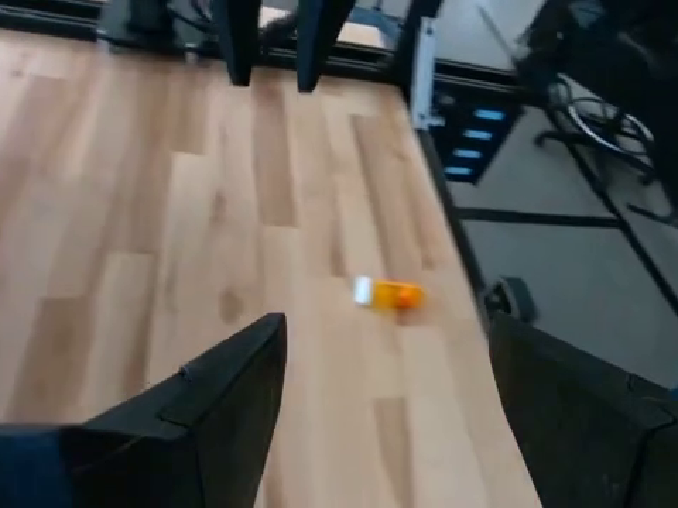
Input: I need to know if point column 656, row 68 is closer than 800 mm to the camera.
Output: no
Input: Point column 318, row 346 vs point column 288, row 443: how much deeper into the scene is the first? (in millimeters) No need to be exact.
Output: 57 mm
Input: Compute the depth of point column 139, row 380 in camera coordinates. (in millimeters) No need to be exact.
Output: 358 mm
